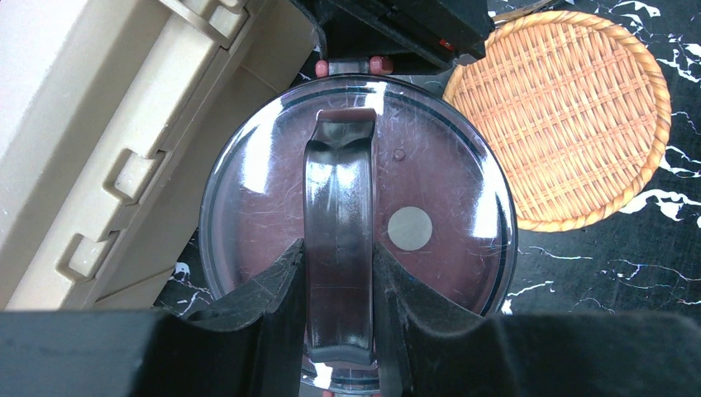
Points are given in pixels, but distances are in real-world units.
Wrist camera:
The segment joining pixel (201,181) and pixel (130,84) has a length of 13.7 cm.
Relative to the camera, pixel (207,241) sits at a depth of 16.6 cm.
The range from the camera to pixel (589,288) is 31.5 cm.
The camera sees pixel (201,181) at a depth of 28.5 cm.
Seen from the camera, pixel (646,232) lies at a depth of 30.7 cm.
